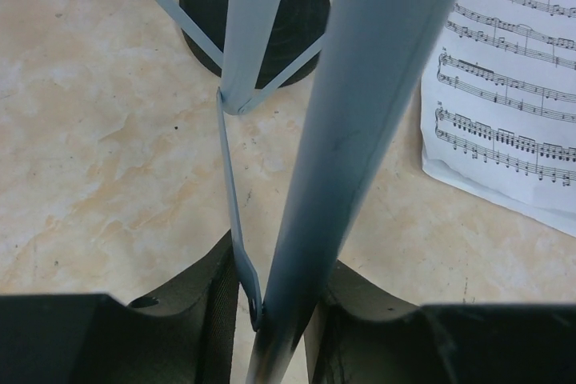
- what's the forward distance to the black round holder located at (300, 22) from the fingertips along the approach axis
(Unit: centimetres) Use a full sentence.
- The remaining forward travel before the fingers are even with the black round holder located at (300, 22) is 16.6 cm.
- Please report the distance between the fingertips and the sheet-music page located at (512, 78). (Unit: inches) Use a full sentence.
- The sheet-music page located at (512, 78) is located 10.9 in from the end effector's fingertips.
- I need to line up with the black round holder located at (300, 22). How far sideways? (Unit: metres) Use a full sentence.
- To line the gripper up with the black round holder located at (300, 22), it needs to move 0.021 m right.
